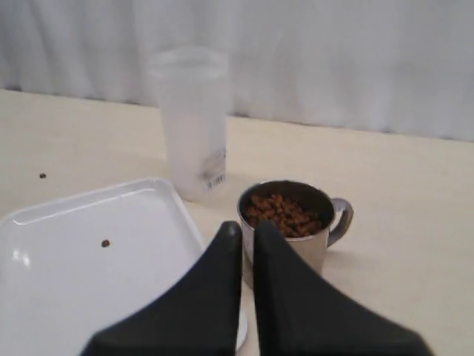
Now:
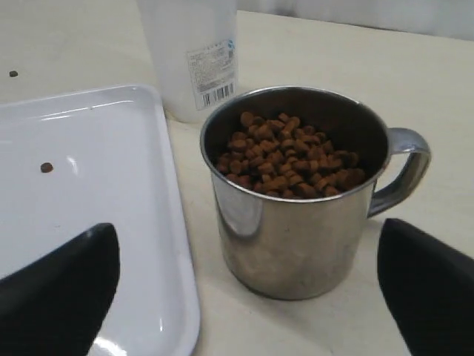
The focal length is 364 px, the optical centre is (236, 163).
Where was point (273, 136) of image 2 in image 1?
[271, 207]
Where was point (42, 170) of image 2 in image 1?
[102, 246]
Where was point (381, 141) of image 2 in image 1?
[329, 205]
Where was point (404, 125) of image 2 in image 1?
[335, 192]
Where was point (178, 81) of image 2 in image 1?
[190, 175]
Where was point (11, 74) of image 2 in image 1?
[41, 176]
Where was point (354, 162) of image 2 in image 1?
[315, 217]
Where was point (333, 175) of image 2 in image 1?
[306, 225]
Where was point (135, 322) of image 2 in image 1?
hidden
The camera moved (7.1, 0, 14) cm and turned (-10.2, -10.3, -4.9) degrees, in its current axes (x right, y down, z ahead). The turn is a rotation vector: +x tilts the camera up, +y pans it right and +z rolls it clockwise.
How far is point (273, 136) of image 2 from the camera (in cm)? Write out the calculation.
Match in image 1: (271, 207)
Lens distortion: small
With the camera's turn undone = (271, 207) rotated by (10.2, 10.3, 4.9) degrees = (337, 148)
Shift in x = 337 - 273 = 64 px
Pixels from centre = 337 - 236 = 101 px
Depth = (focal length * move right - pixels from centre * move ahead) / shift = (364 * 7.1 - 101 * 14) / 64 = (2584.4 - 1414) / 64 = 1170.4 / 64 = 18.3 cm
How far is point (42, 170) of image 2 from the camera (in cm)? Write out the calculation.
Match in image 1: (102, 246)
Lens distortion: small
With the camera's turn undone = (102, 246) rotated by (10.2, 10.3, 4.9) degrees = (171, 169)
Shift in x = 171 - 42 = 129 px
Pixels from centre = 171 - 236 = -65 px
Depth = (focal length * move right - pixels from centre * move ahead) / shift = (364 * 7.1 - (-65) * 14) / 129 = (2584.4 - (-910)) / 129 = 3494.4 / 129 = 27.1 cm
